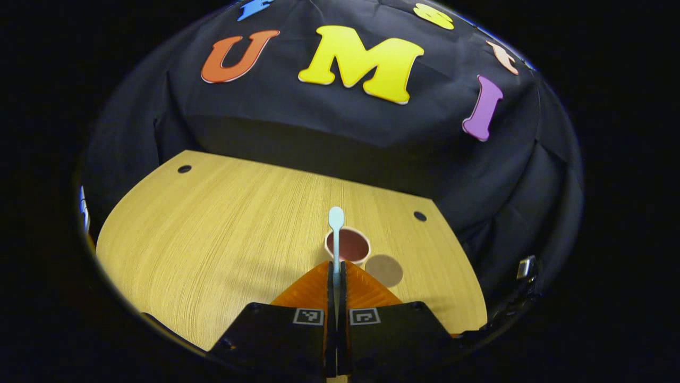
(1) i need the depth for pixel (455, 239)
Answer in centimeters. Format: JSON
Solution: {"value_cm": 45.2}
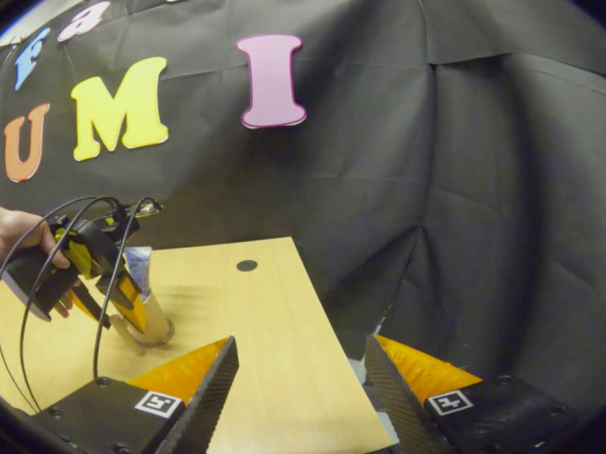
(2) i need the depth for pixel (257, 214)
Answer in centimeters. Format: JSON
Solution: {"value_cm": 73.5}
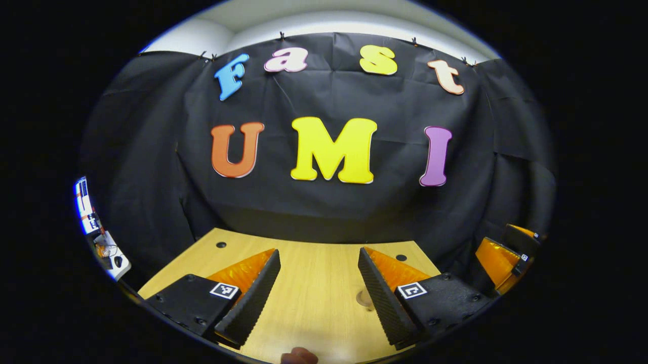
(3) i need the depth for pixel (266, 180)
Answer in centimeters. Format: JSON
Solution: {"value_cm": 36.8}
